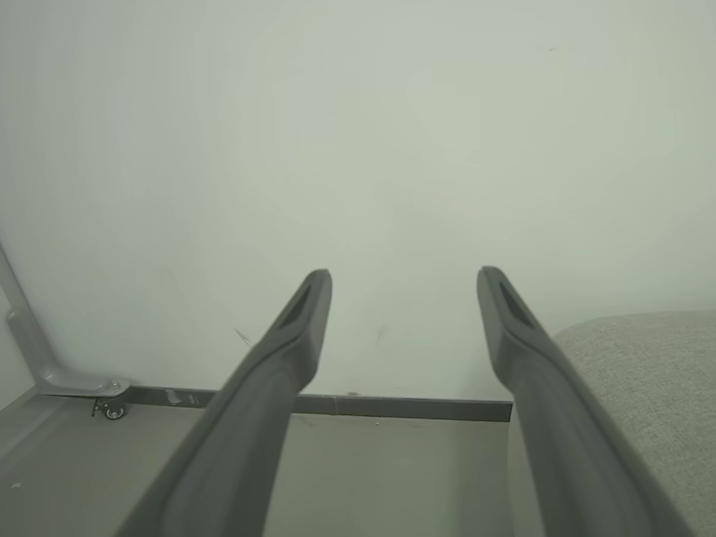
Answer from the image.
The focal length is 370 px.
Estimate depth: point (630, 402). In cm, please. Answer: Maybe 25.8 centimetres.
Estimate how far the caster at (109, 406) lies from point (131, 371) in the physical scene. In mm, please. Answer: My estimate is 85 millimetres.
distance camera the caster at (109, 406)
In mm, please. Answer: I'd estimate 817 millimetres.
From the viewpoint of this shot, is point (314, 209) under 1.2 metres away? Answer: Yes.
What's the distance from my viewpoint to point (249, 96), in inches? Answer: Close to 22.0 inches.
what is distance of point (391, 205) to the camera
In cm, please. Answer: Its depth is about 57.0 centimetres.
